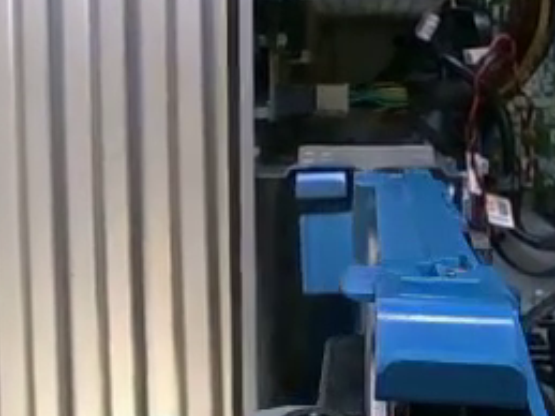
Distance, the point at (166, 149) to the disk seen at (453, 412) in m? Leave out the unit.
0.35
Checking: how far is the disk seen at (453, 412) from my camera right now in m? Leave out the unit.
0.11
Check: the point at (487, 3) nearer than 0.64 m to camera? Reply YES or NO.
YES.
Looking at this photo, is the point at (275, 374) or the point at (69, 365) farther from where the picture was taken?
point at (69, 365)
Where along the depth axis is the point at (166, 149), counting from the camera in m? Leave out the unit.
0.44
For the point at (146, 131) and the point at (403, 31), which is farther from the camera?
point at (146, 131)
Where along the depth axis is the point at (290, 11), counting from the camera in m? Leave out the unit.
0.29
